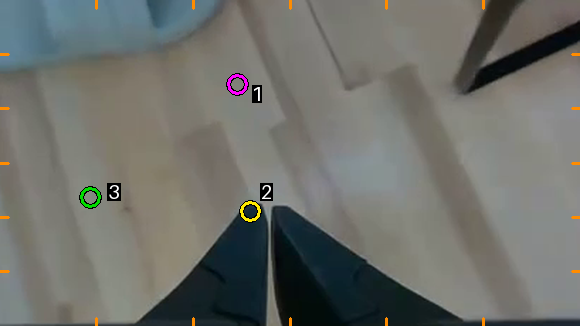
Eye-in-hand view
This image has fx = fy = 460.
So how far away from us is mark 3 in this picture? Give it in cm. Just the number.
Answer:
34.4
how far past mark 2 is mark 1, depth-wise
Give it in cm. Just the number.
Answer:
22.4
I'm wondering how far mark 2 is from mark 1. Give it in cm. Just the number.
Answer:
23.5
